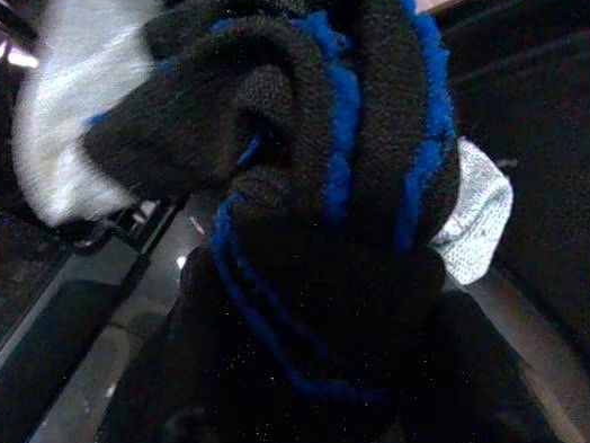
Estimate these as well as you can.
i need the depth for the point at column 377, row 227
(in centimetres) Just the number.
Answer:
6.8
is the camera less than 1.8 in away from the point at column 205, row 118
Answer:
No
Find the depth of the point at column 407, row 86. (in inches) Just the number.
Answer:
2.5
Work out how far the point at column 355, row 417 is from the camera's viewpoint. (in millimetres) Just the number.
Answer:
71
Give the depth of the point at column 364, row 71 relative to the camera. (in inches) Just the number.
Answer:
2.5
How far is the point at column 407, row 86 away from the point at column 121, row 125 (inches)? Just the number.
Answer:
2.2
